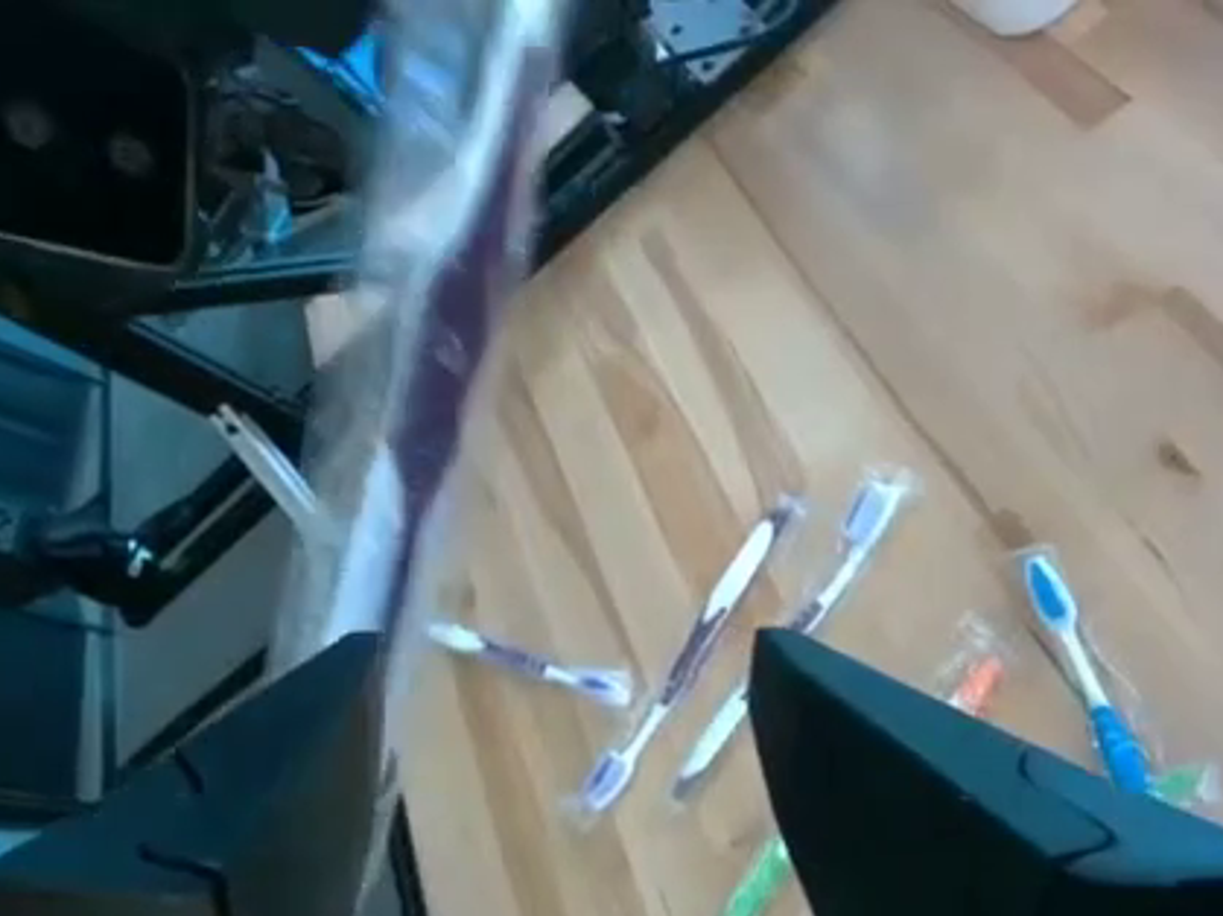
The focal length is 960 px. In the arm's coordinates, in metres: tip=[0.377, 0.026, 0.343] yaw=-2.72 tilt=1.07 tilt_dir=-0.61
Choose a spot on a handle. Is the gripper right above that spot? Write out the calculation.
Handle: at (1122, 757)
Spot straight below the gripper: (1207, 909)
Error right in the image ≈ -0.010 m
Error up in the image ≈ 0.054 m
Image right, in the arm's axes = (cos(yaw), sin(yaw)) = (cos(-2.72), sin(-2.72)) = (-0.912, -0.409)
Image up, in the arm's axes = (-sin(yaw), cos(yaw)) = (0.409, -0.912)
Move = error right × image right + error up × image up = -0.010 × (-0.912, -0.409) + 0.054 × (0.409, -0.912) = (0.031, -0.045) m
New position = tip + move = (0.377, 0.026) + (0.031, -0.045) = (0.408, -0.019) m
Distance to move = √(0.031² + (-0.045)²) = 0.055 m
Lined up (within 0.02 m)? 0.055 ≥ 0.02, so no
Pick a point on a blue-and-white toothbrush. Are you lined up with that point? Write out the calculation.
Blue-and-white toothbrush: at (882, 494)
Spot straight below the gripper: (1207, 909)
Error right in the image ≈ -0.076 m
Error up in the image ≈ 0.193 m
Image right, in the arm's axes = (cos(yaw), sin(yaw)) = (cos(-2.72), sin(-2.72)) = (-0.912, -0.409)
Image up, in the arm's axes = (-sin(yaw), cos(yaw)) = (0.409, -0.912)
Move = error right × image right + error up × image up = -0.076 × (-0.912, -0.409) + 0.193 × (0.409, -0.912) = (0.148, -0.145) m
New position = tip + move = (0.377, 0.026) + (0.148, -0.145) = (0.525, -0.119) m
Distance to move = √(0.148² + (-0.145)²) = 0.207 m
Lined up (within 0.02 m)? 0.207 ≥ 0.02, so no
